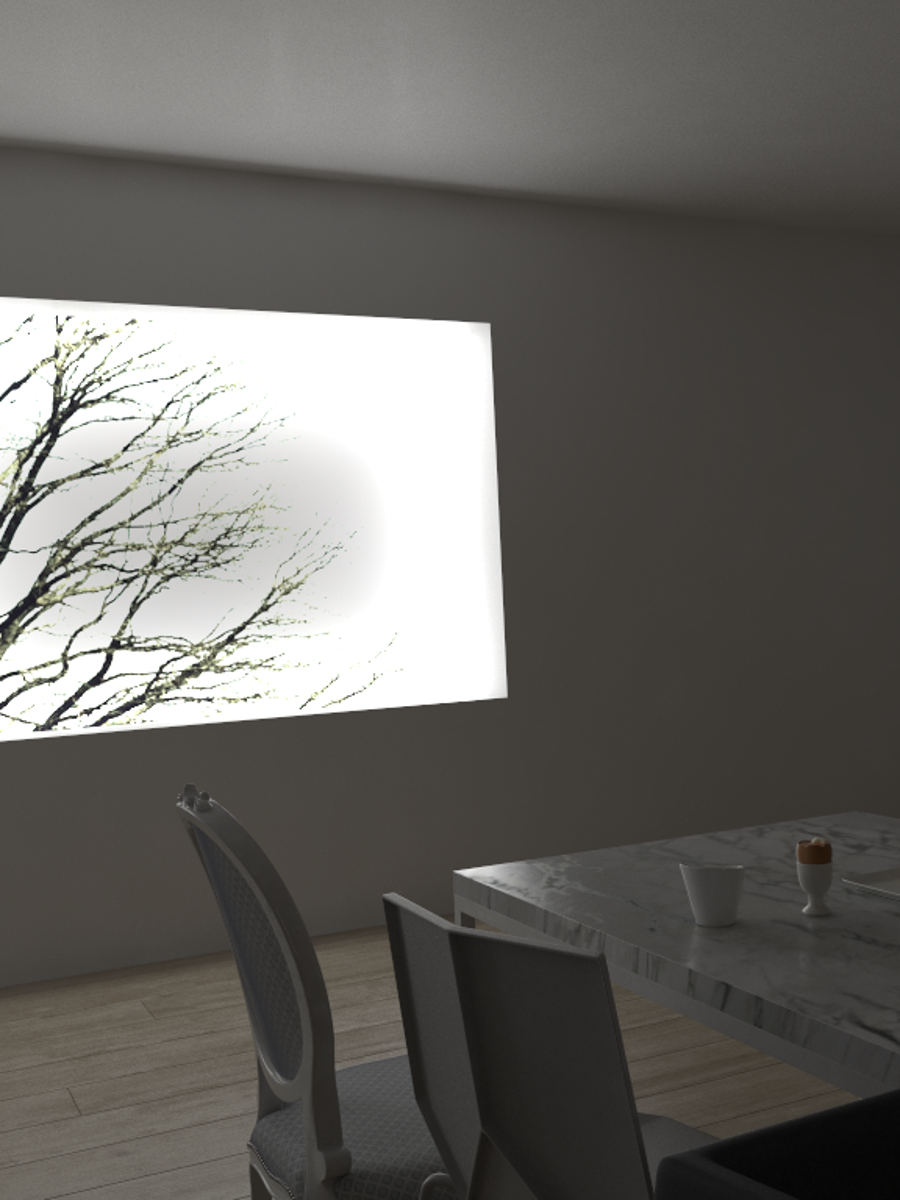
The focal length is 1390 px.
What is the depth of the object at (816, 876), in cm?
192.7
